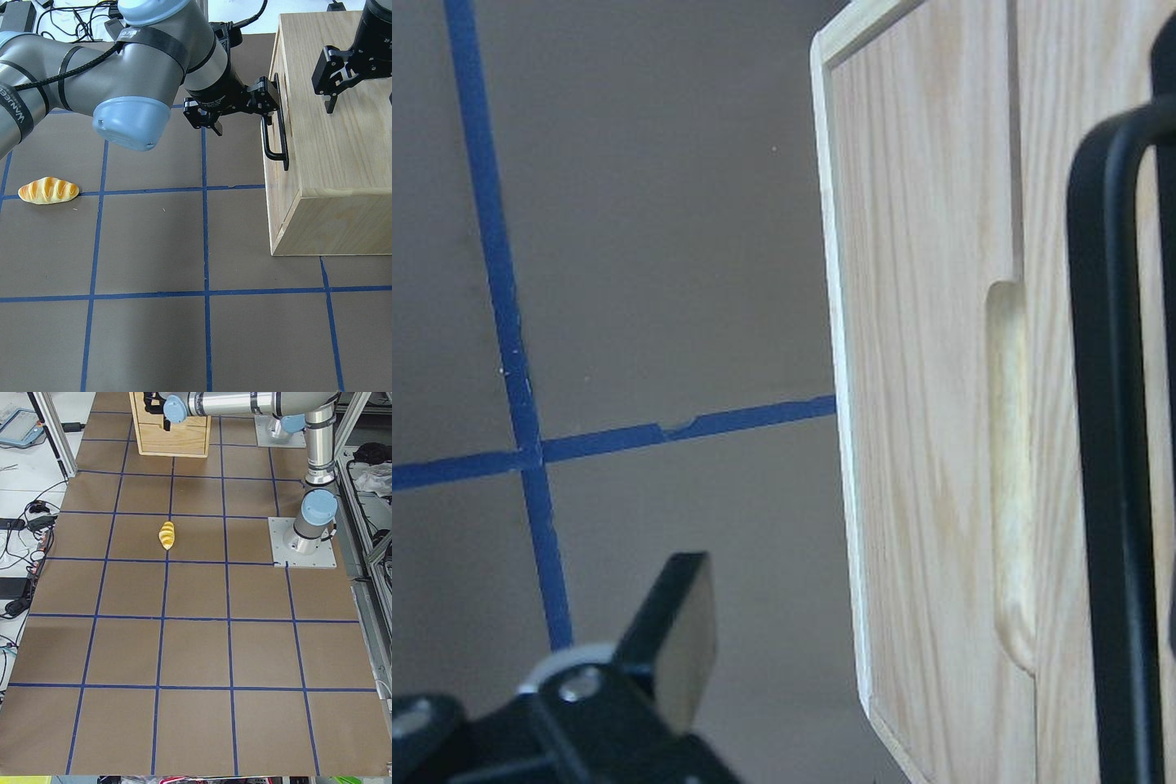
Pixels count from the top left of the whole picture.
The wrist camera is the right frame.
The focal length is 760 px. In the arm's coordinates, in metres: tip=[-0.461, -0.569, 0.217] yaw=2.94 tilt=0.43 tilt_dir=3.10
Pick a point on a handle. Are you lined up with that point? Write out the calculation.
Handle: pixel (1109, 411)
Going straight down, the gripper lands at: (730, 416)
Error right in the image ≈ 0.023 m
Error up in the image ≈ 0.036 m
Image right, in the arm's axes = (cos(yaw), sin(yaw)) = (cos(2.94), sin(2.94)) = (-0.980, 0.200)
Image up, in the arm's axes = (-sin(yaw), cos(yaw)) = (-0.200, -0.980)
Move = error right × image right + error up × image up = 0.023 × (-0.980, 0.200) + 0.036 × (-0.200, -0.980) = (-0.030, -0.031) m
Goal = tip + move = (-0.461, -0.569) + (-0.030, -0.031) = (-0.491, -0.600) m
Length of the move = √((-0.030)² + (-0.031)²) = 0.043 m
Lined up (within 0.02 m)? 0.043 ≥ 0.02, so no
